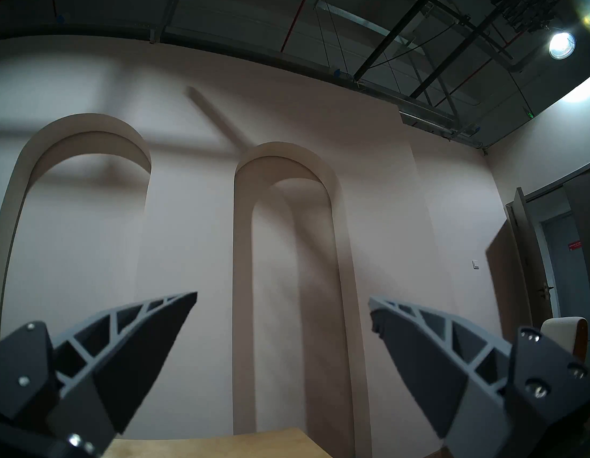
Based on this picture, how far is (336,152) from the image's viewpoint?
80.54 inches

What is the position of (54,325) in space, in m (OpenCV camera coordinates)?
(-1.260, 0.516, 1.120)

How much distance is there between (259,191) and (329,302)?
0.929m

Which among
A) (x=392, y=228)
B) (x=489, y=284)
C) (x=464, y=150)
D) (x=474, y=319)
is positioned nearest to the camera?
(x=392, y=228)

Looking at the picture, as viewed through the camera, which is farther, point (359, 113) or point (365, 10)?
point (365, 10)

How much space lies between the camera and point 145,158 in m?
1.609

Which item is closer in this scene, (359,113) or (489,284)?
(359,113)

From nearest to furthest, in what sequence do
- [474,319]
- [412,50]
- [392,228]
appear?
[392,228] < [474,319] < [412,50]

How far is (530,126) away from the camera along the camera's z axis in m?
2.902

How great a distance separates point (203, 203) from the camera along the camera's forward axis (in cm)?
148.6

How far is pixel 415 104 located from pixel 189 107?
245.1 cm

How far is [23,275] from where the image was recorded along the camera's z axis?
1.122 m

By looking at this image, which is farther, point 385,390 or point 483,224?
point 483,224

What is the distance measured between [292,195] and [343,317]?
0.952 meters

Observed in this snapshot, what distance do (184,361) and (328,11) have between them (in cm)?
383.2

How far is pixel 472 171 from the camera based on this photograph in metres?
3.236

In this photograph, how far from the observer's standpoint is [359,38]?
126.02 inches

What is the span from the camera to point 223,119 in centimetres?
173.6

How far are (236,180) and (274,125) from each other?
506 millimetres

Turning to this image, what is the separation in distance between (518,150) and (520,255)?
1.376 m

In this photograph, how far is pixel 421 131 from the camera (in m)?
3.062

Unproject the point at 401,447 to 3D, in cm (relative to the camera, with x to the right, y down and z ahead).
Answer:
(67.5, 135.6, 142.5)

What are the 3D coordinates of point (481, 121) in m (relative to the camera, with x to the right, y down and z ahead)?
(2.574, -1.456, 3.275)
